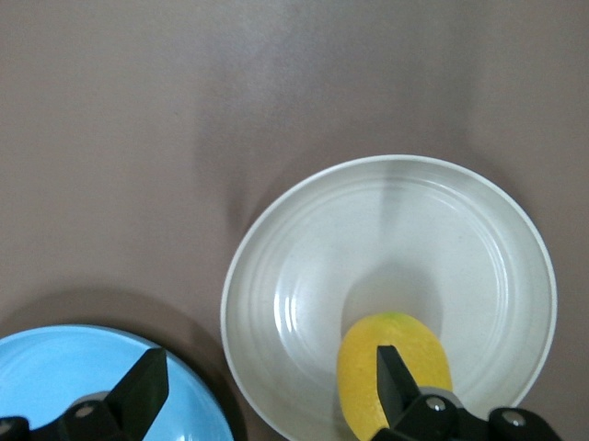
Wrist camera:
Question: Find the real distance, not the image one, between the surface at 299,62 and the surface at 236,400. Round it.
Answer: 21 cm

Question: What distance separates the surface at 524,383 from the surface at 337,156? Round it.
Answer: 18 cm

Question: the camera and the surface at 501,366 less than 40 cm apart?
Answer: Yep

Question: Range to the surface at 524,383? Round it.
Answer: 21 cm

Question: The surface at 337,156 — depth? Round it.
Answer: 20 cm

